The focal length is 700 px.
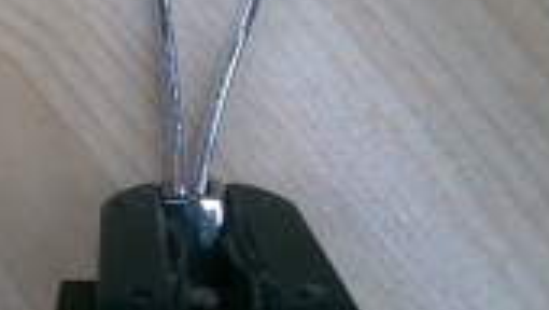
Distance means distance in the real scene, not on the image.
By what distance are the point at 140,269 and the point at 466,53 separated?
0.229 feet

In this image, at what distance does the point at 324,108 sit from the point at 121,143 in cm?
3.3

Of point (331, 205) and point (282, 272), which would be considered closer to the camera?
point (282, 272)

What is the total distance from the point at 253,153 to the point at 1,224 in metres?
0.04

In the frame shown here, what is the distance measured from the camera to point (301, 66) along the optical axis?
0.385ft

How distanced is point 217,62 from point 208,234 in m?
0.04

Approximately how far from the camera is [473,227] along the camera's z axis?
11.8 cm

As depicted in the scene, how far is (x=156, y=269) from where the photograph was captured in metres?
0.08

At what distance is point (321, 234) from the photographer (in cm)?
11.4

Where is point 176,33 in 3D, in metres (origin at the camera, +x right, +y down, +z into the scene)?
(-0.016, -0.020, 0.115)

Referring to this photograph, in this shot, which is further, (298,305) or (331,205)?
(331,205)

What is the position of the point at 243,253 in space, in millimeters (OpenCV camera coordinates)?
(-4, 12, 84)

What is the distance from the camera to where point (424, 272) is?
11.6 centimetres

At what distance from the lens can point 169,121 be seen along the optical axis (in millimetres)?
112

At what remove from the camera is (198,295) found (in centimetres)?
9.0

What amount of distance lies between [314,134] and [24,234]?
4.9 cm

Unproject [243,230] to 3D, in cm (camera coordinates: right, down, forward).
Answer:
(-0.4, 0.9, 8.6)

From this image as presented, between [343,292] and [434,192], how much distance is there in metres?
0.04

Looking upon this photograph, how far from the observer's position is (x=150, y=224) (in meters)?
0.08

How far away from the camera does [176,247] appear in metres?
0.09
